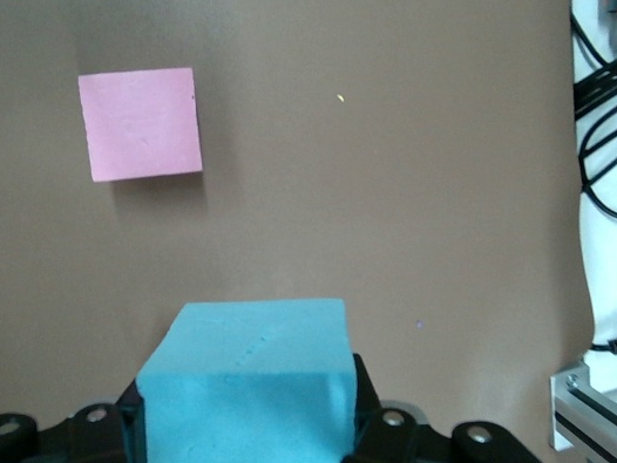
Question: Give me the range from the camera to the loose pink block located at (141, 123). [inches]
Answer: It's roughly 10.1 in from the lens.

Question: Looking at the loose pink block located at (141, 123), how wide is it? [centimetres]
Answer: Maybe 6.1 cm.

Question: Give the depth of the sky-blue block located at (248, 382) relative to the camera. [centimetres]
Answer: Around 11.8 cm.

